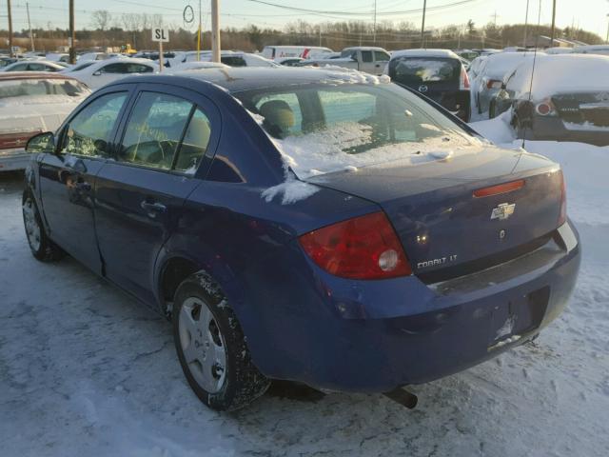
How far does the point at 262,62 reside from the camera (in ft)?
70.8

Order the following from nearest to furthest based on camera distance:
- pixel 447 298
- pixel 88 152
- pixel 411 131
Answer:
1. pixel 447 298
2. pixel 411 131
3. pixel 88 152

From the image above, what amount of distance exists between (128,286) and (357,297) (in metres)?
1.84

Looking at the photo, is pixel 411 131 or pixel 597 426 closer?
pixel 597 426

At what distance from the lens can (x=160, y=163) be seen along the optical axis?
3.14 m

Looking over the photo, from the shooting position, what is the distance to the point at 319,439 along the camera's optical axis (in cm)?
264

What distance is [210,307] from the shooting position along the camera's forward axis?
2.65 meters

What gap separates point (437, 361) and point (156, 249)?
1536 millimetres

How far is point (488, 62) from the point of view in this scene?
510 inches

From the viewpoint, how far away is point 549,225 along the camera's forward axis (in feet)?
9.05

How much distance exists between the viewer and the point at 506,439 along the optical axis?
261 centimetres

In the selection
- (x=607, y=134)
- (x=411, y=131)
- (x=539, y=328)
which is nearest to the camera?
(x=539, y=328)

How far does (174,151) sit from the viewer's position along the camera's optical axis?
306cm

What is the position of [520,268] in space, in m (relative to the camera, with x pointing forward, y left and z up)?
(2.53, -0.92, -0.17)

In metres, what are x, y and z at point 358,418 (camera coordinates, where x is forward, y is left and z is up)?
(2.79, -0.25, -0.90)

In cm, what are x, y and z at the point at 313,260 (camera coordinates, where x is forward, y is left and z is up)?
(221, -3, -12)

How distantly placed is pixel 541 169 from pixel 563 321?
1.38 m

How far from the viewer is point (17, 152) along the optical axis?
746 cm

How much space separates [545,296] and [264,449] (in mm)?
1407

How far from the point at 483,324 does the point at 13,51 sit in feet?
189

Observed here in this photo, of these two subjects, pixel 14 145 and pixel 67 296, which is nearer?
pixel 67 296

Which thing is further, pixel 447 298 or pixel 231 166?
pixel 231 166

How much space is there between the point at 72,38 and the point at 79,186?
111 feet
